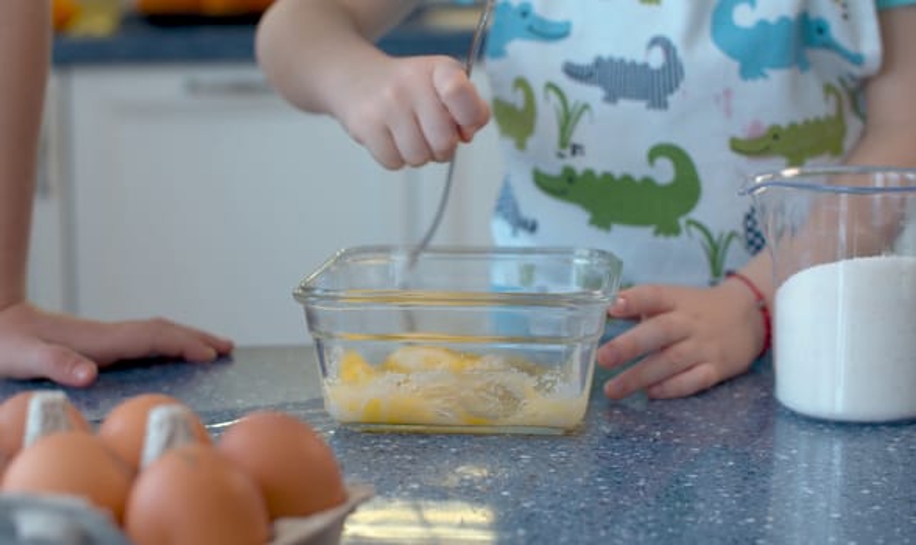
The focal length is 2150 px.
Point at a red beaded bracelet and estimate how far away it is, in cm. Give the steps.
Pixel: (759, 307)
Edge pixels: (740, 273), (768, 349)
Size in pixels = sqrt((768 - 740)^2 + (349 - 273)^2) = 81 px
Real size ≈ 4.4 cm
Distance from the camera = focal length * real size / size in pixels = 2150 * 4.4 / 81 = 116.8 cm
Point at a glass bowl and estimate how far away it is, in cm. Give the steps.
Pixel: (460, 337)
Edge pixels: (313, 340), (600, 334)
Size in pixels = sqrt((600 - 313)^2 + (340 - 334)^2) = 287 px
Real size ≈ 13.4 cm
Distance from the camera = focal length * real size / size in pixels = 2150 * 13.4 / 287 = 100.4 cm
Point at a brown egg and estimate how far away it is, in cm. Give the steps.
Pixel: (285, 463)
Edge pixels: (236, 422), (337, 505)
Size in pixels = sqrt((337 - 236)^2 + (505 - 422)^2) = 131 px
Real size ≈ 4.9 cm
Distance from the camera = focal length * real size / size in pixels = 2150 * 4.9 / 131 = 80.4 cm
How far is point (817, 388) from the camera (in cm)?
103.4
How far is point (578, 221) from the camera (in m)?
1.37
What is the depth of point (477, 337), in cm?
100.9
